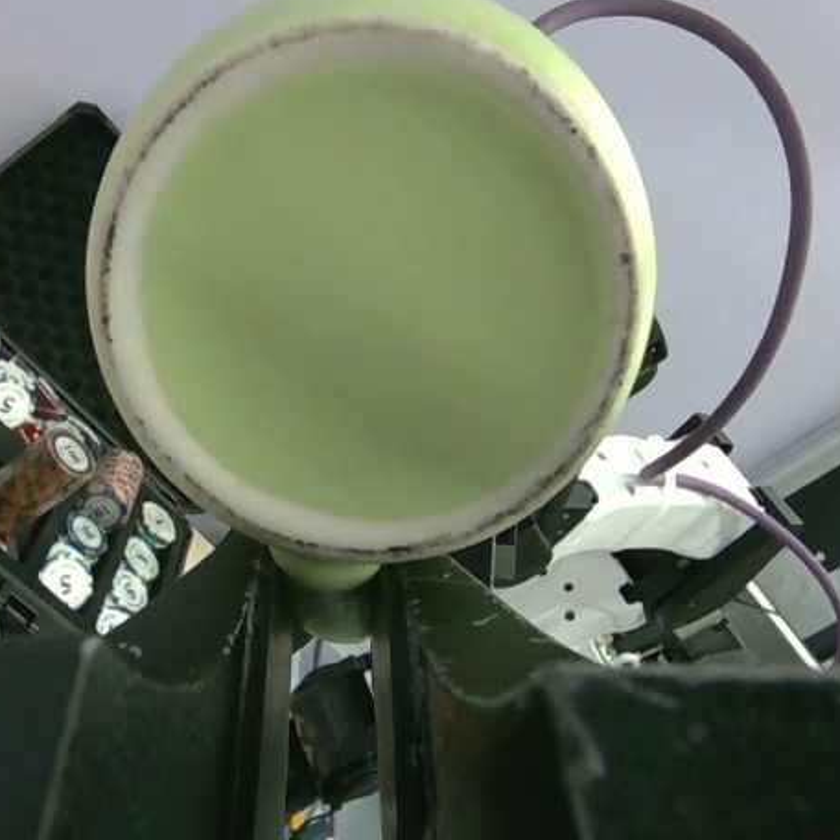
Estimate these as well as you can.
Operator: In 3D, how far are the fingertips from the light green mug, in inches? Just the number.
Robot: 3.1
